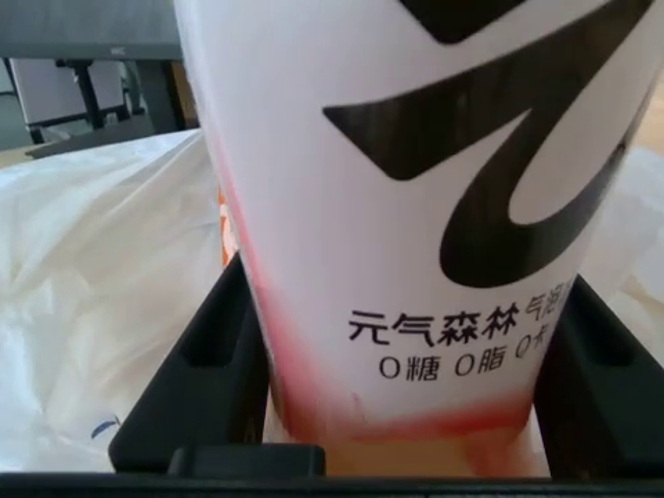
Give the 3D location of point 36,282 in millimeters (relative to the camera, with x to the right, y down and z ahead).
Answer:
(-124, 14, 195)

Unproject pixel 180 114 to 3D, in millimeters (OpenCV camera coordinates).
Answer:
(-186, -167, 565)

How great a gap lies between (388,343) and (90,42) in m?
0.575

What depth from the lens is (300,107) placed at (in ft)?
0.163

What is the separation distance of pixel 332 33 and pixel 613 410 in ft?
0.229

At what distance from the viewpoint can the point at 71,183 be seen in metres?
0.213

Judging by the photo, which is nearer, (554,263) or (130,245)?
(554,263)

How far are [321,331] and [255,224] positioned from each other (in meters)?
0.019

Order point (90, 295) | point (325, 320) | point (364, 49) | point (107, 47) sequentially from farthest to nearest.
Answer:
point (107, 47), point (90, 295), point (325, 320), point (364, 49)

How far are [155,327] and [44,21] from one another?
19.12 inches

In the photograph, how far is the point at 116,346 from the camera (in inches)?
7.89

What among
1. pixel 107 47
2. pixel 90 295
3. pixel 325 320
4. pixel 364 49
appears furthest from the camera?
pixel 107 47

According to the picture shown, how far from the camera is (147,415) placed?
0.073 m

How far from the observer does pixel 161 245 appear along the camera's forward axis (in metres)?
0.228

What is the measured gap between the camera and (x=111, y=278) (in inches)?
8.46

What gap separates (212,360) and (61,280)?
14.8 centimetres

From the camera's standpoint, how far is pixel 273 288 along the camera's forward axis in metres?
0.068

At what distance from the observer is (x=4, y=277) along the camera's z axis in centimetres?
19.7

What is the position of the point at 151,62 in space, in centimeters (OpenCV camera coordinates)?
(-20.6, -21.4, 52.4)

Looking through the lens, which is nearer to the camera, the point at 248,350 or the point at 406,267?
the point at 406,267

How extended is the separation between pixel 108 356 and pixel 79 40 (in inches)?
18.24

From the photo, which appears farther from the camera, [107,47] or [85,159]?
[107,47]

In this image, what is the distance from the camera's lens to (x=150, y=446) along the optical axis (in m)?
0.068
